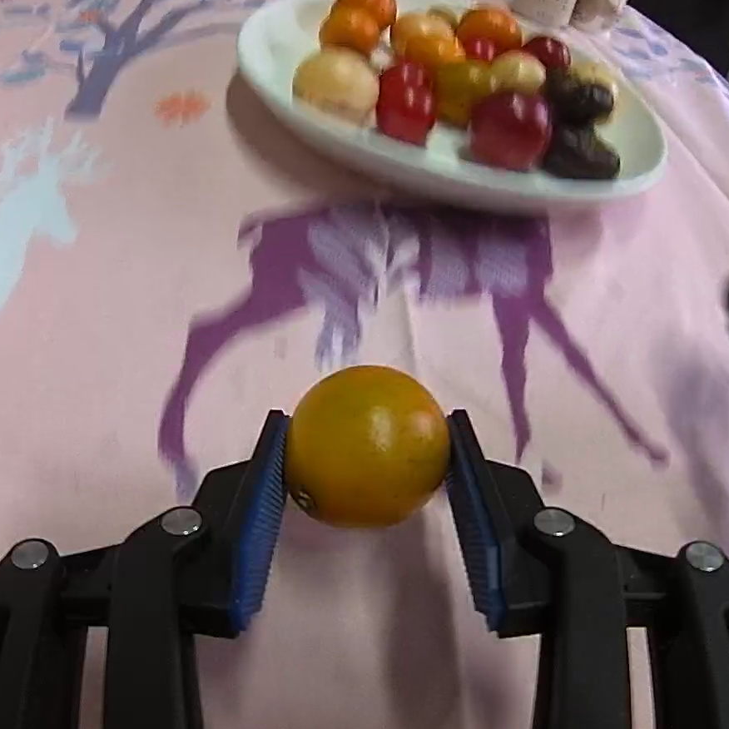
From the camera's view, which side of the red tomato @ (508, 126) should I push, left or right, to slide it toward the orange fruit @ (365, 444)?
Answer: right
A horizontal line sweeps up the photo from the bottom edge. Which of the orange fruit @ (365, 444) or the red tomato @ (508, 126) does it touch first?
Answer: the orange fruit
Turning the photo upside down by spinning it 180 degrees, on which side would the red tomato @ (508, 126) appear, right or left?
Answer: left
